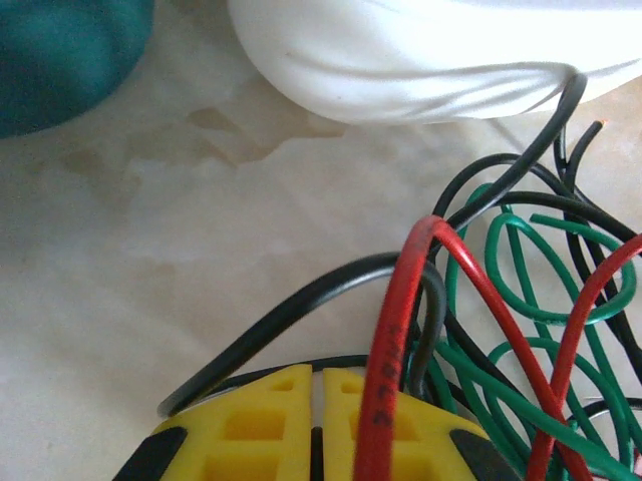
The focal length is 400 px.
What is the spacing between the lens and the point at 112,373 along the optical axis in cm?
9.8

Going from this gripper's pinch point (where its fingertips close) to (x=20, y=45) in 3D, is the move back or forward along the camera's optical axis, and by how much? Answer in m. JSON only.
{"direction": "back", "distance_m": 0.023}

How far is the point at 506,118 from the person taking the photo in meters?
0.14

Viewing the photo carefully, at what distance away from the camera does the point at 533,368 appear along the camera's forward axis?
8.6 centimetres

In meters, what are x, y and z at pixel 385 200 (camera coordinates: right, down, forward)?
(0.022, -0.013, 0.122)

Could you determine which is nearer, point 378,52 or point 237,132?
point 378,52

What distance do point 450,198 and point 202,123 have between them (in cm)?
7.7

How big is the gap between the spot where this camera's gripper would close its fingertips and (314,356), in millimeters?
16

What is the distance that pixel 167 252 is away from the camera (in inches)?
4.20

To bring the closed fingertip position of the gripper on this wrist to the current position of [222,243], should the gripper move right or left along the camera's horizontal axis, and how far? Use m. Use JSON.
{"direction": "left", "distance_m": 0.026}

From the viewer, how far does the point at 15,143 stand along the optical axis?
10.4 cm

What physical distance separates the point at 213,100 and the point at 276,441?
0.10m

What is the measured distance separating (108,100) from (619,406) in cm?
17.0

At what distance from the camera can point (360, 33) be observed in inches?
3.01

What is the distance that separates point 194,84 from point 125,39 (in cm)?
2.5

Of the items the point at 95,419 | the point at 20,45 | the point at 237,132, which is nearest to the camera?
the point at 20,45

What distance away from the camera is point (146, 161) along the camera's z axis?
0.11 m

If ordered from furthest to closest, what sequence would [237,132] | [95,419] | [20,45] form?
[237,132] → [95,419] → [20,45]

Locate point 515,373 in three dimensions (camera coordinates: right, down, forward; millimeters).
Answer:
(60, 39, 116)

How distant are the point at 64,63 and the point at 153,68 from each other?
3.7 centimetres

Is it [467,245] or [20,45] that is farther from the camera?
[467,245]

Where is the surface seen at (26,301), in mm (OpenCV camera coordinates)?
(-72, 14, 98)

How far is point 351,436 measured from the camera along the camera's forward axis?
0.203ft

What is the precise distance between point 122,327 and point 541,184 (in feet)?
0.45

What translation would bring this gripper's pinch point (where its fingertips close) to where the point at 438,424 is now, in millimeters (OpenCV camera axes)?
(20, -4, -28)

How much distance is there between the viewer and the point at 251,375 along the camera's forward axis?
105 millimetres
